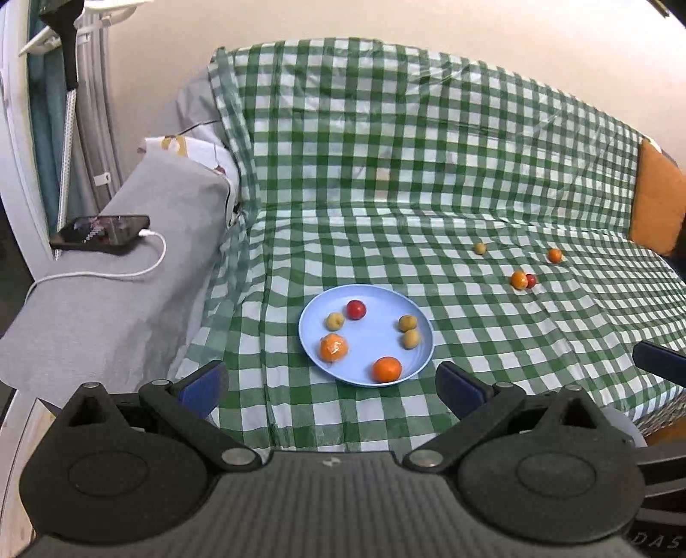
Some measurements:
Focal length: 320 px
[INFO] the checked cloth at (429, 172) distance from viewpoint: 756 millimeters
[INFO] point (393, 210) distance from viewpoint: 770 millimeters
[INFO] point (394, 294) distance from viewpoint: 515 millimeters
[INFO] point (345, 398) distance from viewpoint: 384 millimeters
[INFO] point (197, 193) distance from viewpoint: 506 millimeters
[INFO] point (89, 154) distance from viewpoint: 647 millimeters
